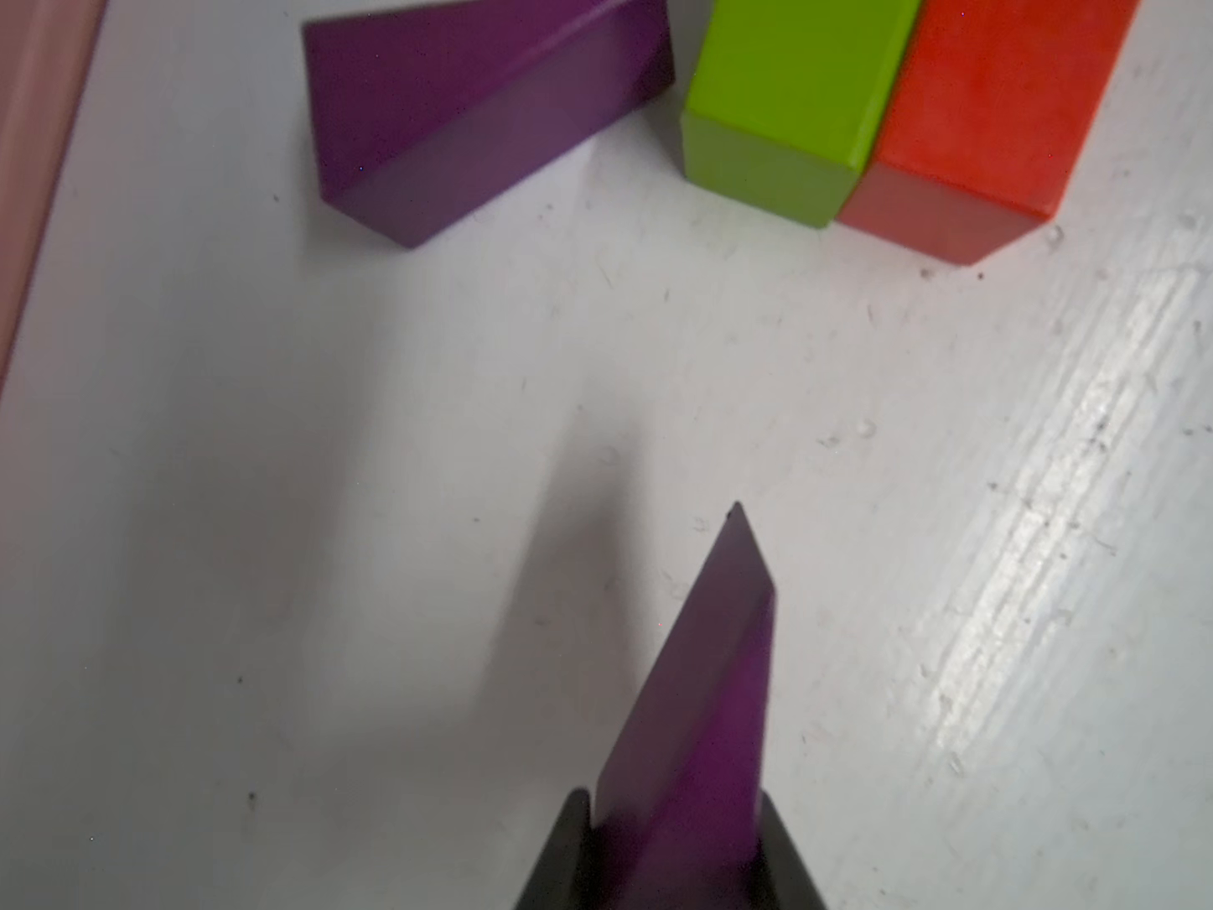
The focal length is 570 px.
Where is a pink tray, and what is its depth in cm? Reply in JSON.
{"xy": [12, 99], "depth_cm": 12.2}
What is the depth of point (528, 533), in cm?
12.7
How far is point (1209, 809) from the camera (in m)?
0.12
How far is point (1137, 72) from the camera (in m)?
0.11
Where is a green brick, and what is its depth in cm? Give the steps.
Pixel: (800, 60)
Endpoints: (700, 58), (880, 118)
Span in the image = √((880 - 700)² + (118 - 58)²) = 190 px
True span ≈ 2.9 cm
Distance = focal length · true span / span in the image = 570 · 2.9 / 190 = 8.7 cm
